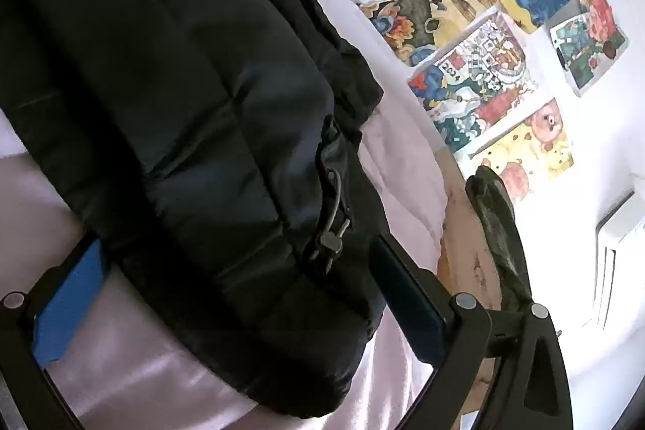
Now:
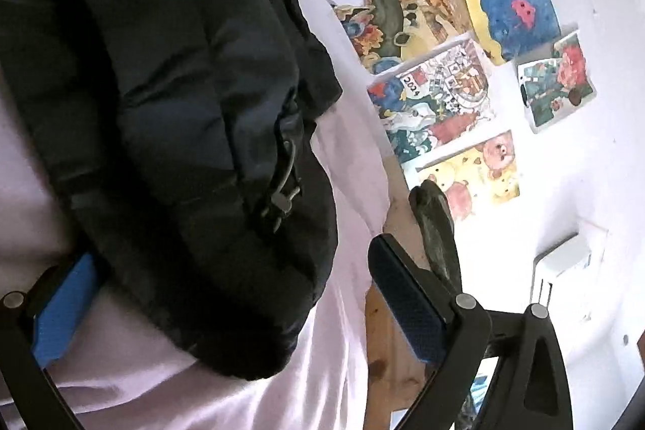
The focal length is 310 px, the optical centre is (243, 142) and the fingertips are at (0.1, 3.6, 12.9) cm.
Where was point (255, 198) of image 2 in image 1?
[304, 243]
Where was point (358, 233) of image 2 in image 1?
[417, 237]
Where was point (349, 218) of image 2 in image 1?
[407, 224]
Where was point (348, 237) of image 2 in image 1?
[407, 243]
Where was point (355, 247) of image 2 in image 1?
[415, 252]
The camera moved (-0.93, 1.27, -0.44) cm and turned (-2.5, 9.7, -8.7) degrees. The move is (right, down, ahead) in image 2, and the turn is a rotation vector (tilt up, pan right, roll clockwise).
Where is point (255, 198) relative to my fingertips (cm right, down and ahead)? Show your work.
Match in image 1: (304, 243)
Lens distortion: too large to triangulate
Depth ~ 12.4 cm
Right of the camera = (x - centre x) * depth / focal length = (255 - 243) * 12.4 / 310 = 0.5 cm
Down from the camera = (y - centre y) * depth / focal length = (198 - 142) * 12.4 / 310 = 2.2 cm
From the fingertips = (right, down, depth) - fingertips = (0.5, 2.2, 12.4) - (0.1, 3.6, 12.9) = (0.4, -1.4, -0.5) cm
Between the fingers? maybe
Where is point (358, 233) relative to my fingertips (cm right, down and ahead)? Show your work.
Match in image 1: (417, 237)
Lens distortion: too large to triangulate
Depth ~ 32.4 cm
Right of the camera ~ 13.0 cm
Down from the camera ~ 10.4 cm
From the fingertips = (right, down, depth) - fingertips = (13.0, 10.4, 32.4) - (0.1, 3.6, 12.9) = (12.9, 6.8, 19.5) cm
Between the fingers? no
